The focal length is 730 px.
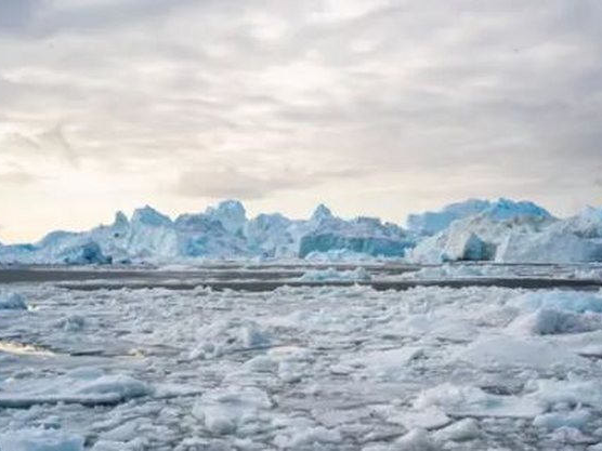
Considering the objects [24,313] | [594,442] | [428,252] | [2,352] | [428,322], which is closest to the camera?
[594,442]

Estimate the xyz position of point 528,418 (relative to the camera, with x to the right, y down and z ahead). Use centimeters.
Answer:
(169, 143, 533)

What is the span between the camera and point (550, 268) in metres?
47.0

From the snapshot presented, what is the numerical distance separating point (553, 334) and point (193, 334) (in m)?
5.25

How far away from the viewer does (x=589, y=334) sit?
9.66 metres

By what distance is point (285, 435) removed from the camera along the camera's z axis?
4.84m

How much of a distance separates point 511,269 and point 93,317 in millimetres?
33817

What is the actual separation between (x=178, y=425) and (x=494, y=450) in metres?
2.21

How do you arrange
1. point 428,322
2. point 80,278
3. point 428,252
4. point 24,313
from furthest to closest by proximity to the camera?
point 428,252, point 80,278, point 24,313, point 428,322

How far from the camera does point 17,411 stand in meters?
5.62

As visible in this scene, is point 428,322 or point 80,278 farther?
point 80,278

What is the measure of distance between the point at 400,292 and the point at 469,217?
49021mm

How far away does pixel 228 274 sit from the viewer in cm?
4437

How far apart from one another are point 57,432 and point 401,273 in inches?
1504

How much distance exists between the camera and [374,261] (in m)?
79.5

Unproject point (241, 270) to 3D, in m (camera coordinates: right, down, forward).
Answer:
(-4.15, 3.21, 51.28)

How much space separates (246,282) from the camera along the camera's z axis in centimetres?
3146

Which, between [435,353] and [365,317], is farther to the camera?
[365,317]

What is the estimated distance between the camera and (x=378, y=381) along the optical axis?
6.98 metres

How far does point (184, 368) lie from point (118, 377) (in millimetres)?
1466

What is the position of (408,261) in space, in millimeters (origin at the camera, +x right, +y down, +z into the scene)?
(11096, 3686, 74444)

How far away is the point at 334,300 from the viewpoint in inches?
742

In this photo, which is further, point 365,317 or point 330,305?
point 330,305
